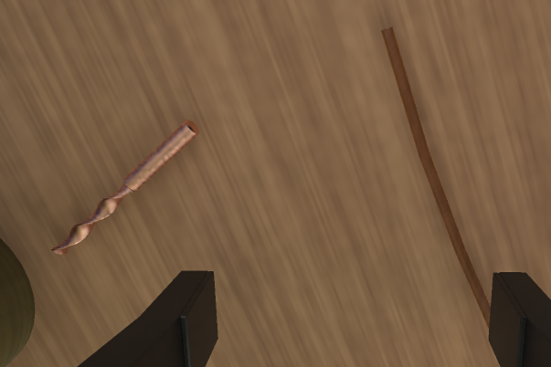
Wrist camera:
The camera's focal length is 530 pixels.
Q1. To point my fingers straight at the drill bit, up or down in my image?
A1. up

Q2. The point at (208,247) is the target. How far do I shift sideways and vertically to align? Give it in cm. No need to be exact.
A2. left 5, up 1

Q3. Looking down the gripper's axis, how far ahead of the tips is the drill bit? Give it in cm. No need to be exact.
A3. 1

Q4. which way in the cam pic up or down so the jaws face the point at (420,128)
A4. up

